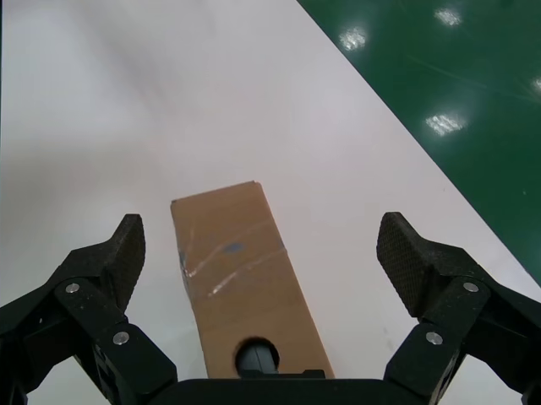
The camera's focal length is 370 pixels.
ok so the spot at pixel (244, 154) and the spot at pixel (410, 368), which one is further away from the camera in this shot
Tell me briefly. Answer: The spot at pixel (244, 154), I'd say.
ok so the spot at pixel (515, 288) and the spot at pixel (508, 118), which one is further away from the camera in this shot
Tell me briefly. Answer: The spot at pixel (508, 118), I'd say.
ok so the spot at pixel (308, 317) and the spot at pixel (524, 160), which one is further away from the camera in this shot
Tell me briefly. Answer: The spot at pixel (524, 160), I'd say.
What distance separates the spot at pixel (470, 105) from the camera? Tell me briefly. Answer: Looks like 154 cm.
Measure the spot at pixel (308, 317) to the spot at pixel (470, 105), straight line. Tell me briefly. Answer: They're about 164 cm apart.
